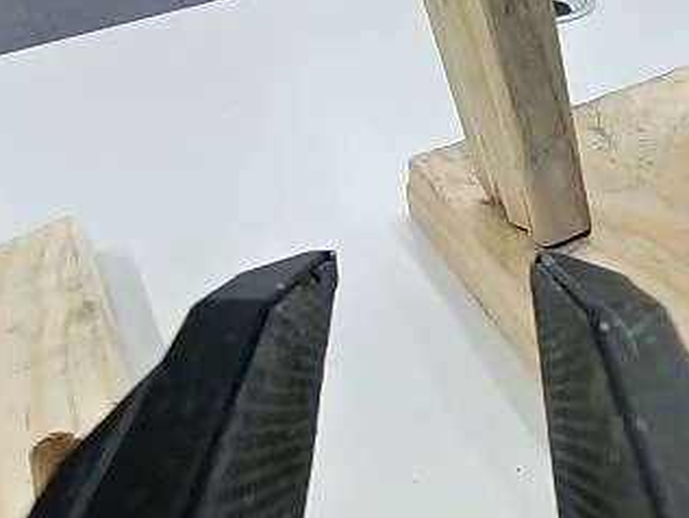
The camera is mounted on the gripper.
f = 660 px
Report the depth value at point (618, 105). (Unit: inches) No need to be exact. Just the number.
9

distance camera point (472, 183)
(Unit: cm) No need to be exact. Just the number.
21

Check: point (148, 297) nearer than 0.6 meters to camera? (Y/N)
Y.

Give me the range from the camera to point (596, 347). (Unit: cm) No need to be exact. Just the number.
7

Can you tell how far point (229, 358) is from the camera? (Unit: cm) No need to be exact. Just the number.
7

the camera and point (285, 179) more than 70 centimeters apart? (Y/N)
N.

